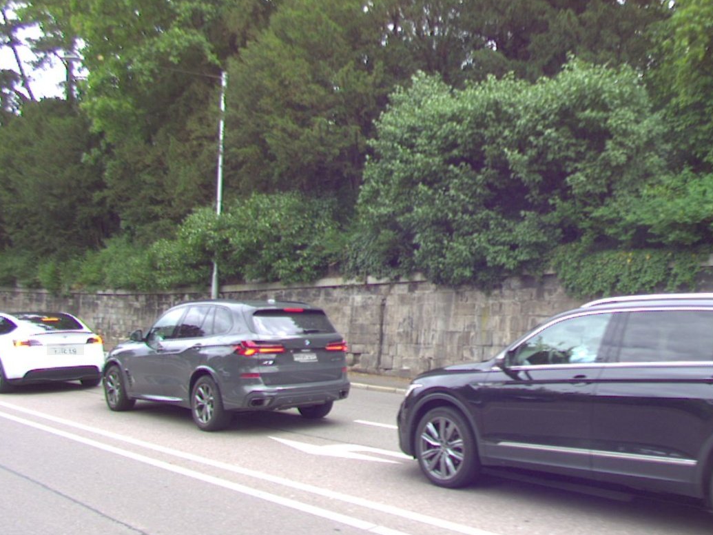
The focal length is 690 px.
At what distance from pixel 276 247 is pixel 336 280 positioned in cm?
206

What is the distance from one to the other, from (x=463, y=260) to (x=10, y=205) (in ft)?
102

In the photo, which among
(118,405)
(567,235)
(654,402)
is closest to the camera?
(654,402)

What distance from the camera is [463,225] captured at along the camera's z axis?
14.1 m

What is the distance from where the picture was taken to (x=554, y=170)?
41.7ft

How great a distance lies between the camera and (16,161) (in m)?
39.4

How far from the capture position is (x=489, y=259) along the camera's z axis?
13.6m

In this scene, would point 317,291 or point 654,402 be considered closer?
point 654,402

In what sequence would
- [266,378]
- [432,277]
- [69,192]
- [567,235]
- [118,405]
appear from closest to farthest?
[266,378] → [118,405] → [567,235] → [432,277] → [69,192]

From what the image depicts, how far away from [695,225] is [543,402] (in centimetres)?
702

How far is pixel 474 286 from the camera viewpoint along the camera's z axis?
1463 centimetres

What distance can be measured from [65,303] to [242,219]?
18.2 meters

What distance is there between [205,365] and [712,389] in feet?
22.1

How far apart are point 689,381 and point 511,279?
370 inches

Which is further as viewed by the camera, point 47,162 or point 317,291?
point 47,162

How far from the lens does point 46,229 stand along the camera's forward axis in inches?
1358

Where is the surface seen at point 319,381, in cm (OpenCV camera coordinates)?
(-48, 152, 952)

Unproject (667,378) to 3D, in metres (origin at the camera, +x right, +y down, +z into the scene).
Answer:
(2.16, 0.75, 4.51)

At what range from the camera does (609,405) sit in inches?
188

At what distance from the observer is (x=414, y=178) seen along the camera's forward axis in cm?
1498

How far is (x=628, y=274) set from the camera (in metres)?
11.6

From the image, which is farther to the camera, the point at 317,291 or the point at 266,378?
the point at 317,291

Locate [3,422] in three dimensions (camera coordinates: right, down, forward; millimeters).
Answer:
(-5189, 2271, 11045)
